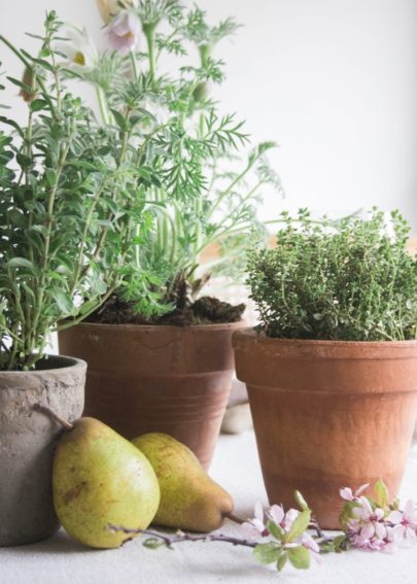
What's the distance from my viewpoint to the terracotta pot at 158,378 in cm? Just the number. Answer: 99.3
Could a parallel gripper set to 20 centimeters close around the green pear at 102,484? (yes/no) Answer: yes
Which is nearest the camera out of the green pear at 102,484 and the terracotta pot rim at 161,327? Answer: green pear
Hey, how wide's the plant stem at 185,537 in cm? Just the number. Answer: 0.5
